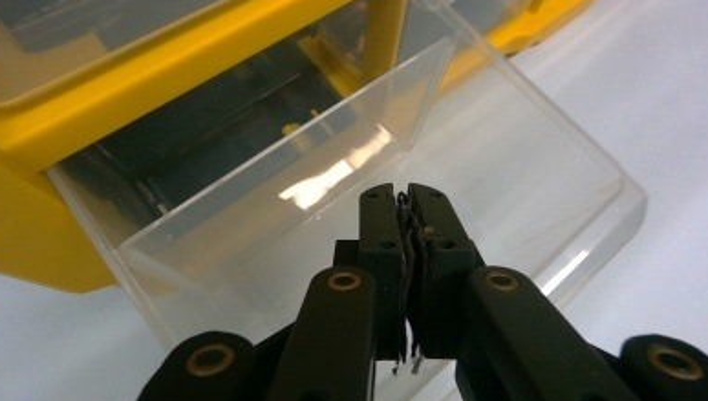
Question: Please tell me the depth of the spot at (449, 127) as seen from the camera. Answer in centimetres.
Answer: 22.8

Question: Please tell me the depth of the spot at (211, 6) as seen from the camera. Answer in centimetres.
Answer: 9.5

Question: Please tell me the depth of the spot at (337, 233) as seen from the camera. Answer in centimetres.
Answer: 20.1

